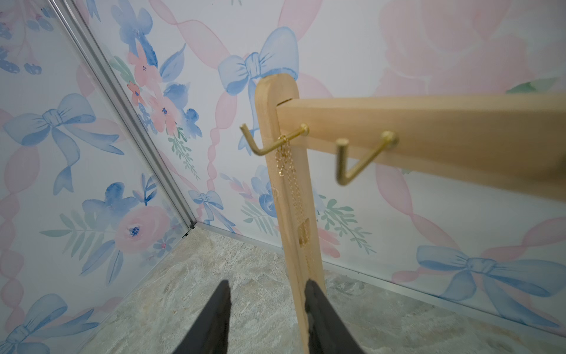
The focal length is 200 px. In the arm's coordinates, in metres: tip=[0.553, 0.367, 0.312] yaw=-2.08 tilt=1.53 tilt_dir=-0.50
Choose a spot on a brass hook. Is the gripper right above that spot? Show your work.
Brass hook: at (390, 138)
Where the gripper would land: below the picture
Error right in the picture ≈ 0.058 m
Error up in the picture ≈ 0.011 m
Picture right, in the arm's axes = (cos(yaw), sin(yaw)) = (cos(-2.08), sin(-2.08)) = (-0.487, -0.873)
Picture up, in the arm's axes = (-sin(yaw), cos(yaw)) = (0.873, -0.487)
Move = error right × picture right + error up × picture up = 0.058 × (-0.487, -0.873) + 0.011 × (0.873, -0.487) = (-0.019, -0.056) m
Goal = tip + move = (0.553, 0.367) + (-0.019, -0.056) = (0.534, 0.311) m
Length of the move = √((-0.019)² + (-0.056)²) = 0.059 m
Lined up (within 0.02 m)? 0.059 ≥ 0.02, so no
